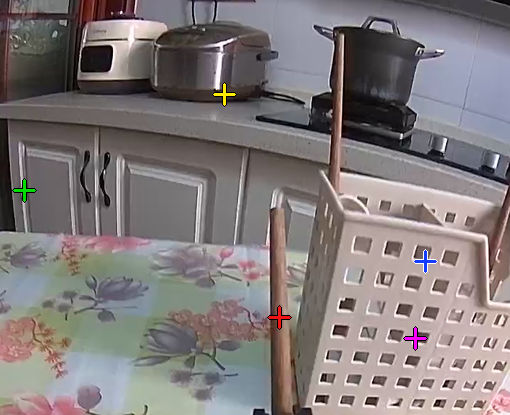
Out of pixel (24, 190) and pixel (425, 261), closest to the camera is pixel (425, 261).
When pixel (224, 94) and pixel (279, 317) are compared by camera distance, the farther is pixel (224, 94).
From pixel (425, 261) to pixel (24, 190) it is 47.2 in.
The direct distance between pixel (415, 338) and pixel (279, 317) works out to 4.9 in.
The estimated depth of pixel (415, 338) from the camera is 9.6 in.
